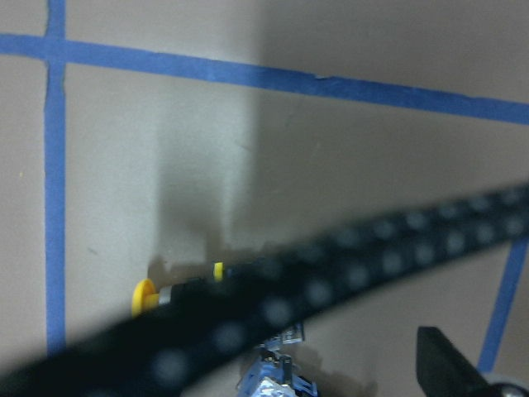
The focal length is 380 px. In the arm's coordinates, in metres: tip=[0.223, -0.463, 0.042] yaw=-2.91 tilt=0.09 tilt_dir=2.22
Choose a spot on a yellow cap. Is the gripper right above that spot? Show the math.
Yellow cap: at (145, 297)
Where the gripper would land: (293, 322)
Error right in the picture ≈ -0.072 m
Error up in the picture ≈ 0.004 m
Picture right, in the arm's axes = (cos(yaw), sin(yaw)) = (cos(-2.91), sin(-2.91)) = (-0.973, -0.230)
Picture up, in the arm's axes = (-sin(yaw), cos(yaw)) = (0.230, -0.973)
Move = error right × picture right + error up × picture up = -0.072 × (-0.973, -0.230) + 0.004 × (0.230, -0.973) = (0.071, 0.013) m
New position = tip + move = (0.223, -0.463) + (0.071, 0.013) = (0.294, -0.450) m
Distance to move = √(0.071² + 0.013²) = 0.072 m
Lined up (within 0.02 m)? 0.072 ≥ 0.02, so no
